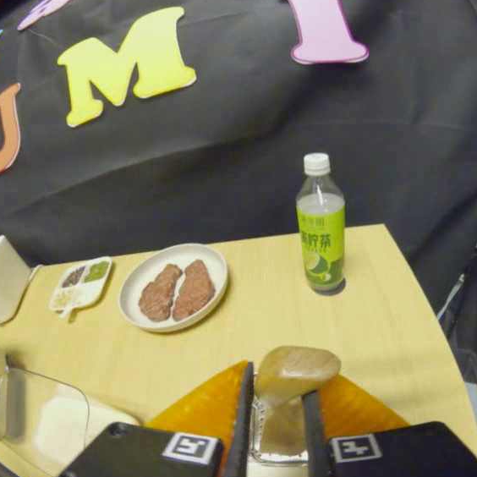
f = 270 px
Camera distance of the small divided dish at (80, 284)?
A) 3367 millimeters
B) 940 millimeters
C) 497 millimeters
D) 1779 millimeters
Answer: C)
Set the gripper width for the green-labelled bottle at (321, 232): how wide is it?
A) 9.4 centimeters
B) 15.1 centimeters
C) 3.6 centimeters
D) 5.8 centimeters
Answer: D)
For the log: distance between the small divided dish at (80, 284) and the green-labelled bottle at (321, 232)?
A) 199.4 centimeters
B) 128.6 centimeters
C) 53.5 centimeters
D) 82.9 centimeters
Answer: C)
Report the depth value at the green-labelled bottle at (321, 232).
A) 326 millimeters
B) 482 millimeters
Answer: A)
